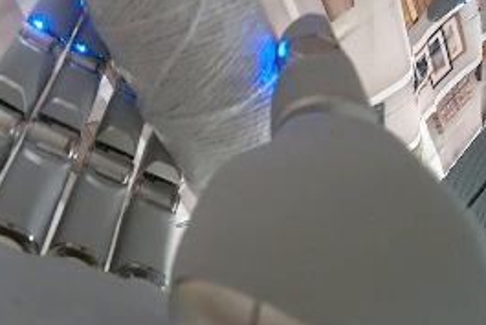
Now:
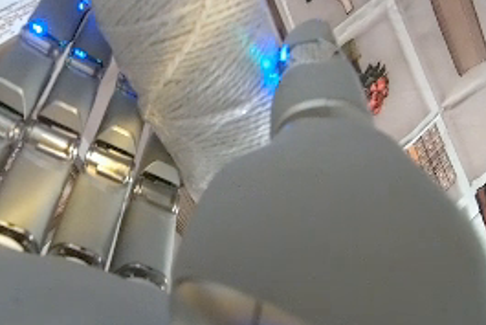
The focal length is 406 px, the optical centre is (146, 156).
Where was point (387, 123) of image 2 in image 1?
hidden
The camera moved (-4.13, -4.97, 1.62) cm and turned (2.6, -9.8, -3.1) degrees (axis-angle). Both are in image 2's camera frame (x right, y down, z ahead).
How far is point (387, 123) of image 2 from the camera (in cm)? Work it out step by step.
Match in image 1: hidden, so can't triangulate
Estimated depth ≈ 63.0 cm
